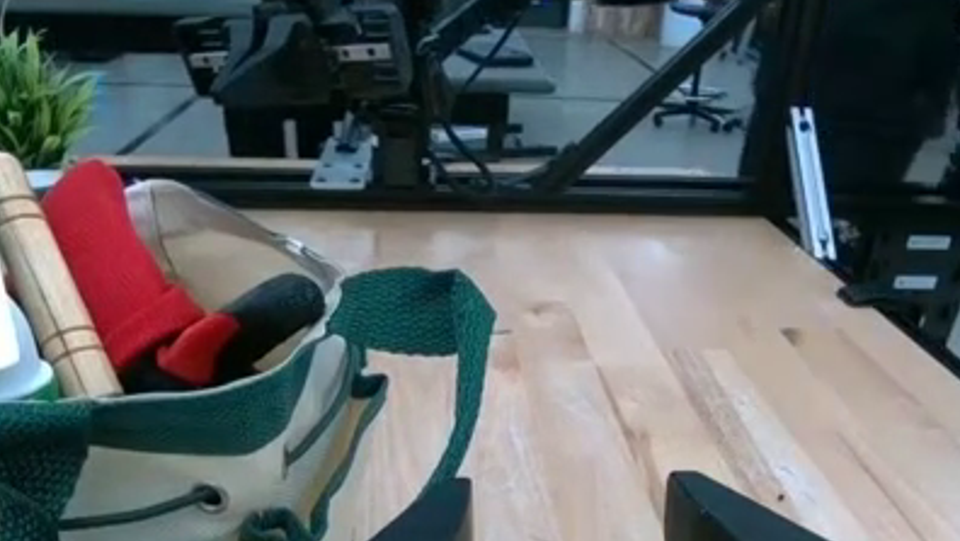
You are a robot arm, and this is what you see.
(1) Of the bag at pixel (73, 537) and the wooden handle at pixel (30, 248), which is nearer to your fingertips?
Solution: bag
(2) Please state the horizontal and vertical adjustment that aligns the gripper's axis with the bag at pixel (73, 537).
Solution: left 113 mm, then down 50 mm
